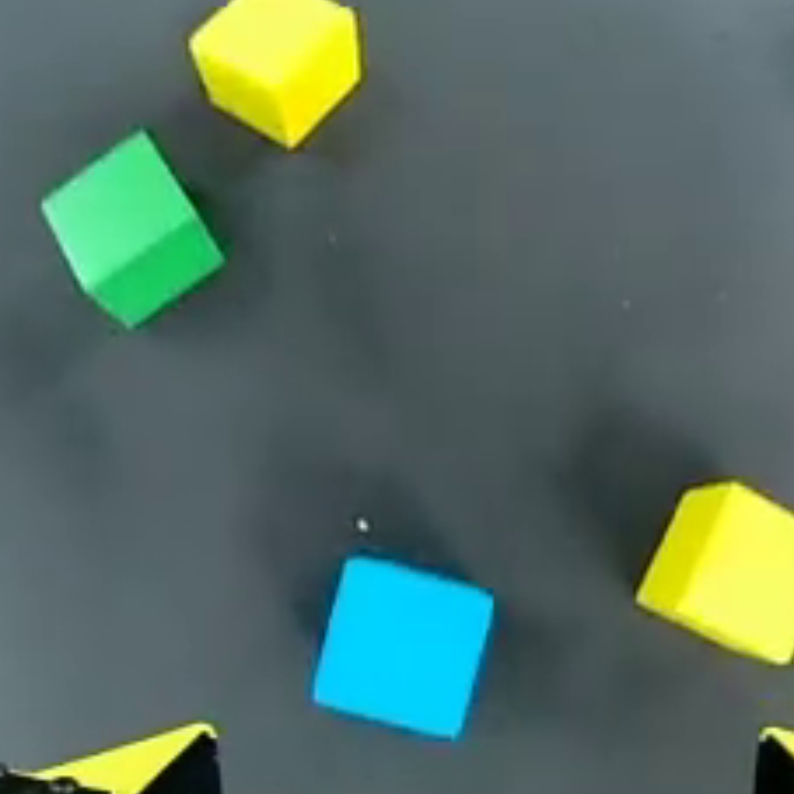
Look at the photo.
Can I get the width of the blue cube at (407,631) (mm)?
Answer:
Around 30 millimeters, I'd say.
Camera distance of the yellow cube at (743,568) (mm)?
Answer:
The yellow cube at (743,568) sits about 146 millimeters away.
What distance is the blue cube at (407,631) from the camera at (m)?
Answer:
0.137 meters from the camera.
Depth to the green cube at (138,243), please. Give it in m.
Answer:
Estimated at 0.142 meters.
